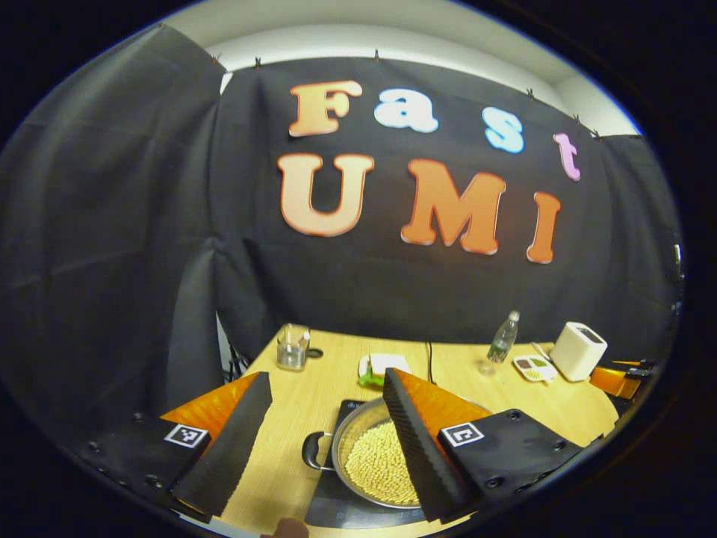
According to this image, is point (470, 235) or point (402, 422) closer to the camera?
point (402, 422)

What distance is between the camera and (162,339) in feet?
1.716

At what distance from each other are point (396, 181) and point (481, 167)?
1.093 ft

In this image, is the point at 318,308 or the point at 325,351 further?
the point at 318,308

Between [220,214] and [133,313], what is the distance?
1.704ft

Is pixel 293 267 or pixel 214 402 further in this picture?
pixel 293 267

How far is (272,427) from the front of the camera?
1.119 ft

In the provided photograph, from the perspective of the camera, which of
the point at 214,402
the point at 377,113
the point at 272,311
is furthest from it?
the point at 272,311

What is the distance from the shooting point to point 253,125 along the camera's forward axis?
0.725 meters

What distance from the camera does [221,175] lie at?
2.416 feet

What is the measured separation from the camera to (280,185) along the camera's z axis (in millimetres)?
774

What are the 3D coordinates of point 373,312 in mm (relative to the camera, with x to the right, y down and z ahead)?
(56, 175, 832)

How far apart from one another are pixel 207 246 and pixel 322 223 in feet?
1.444

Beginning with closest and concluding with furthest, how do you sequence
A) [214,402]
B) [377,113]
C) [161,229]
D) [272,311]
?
[214,402] → [161,229] → [377,113] → [272,311]

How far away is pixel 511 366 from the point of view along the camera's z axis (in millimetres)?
611

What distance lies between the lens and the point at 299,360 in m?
0.556

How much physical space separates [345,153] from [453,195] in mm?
401

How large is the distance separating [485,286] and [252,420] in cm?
87.2

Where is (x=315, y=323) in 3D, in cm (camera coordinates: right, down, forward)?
(-15.7, 23.0, 85.9)

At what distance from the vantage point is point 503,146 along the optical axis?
2.241 ft

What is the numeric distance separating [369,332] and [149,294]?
0.754 metres

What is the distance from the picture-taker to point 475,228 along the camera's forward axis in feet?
2.473

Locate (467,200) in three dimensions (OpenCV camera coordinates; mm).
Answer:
(382, -264, 737)
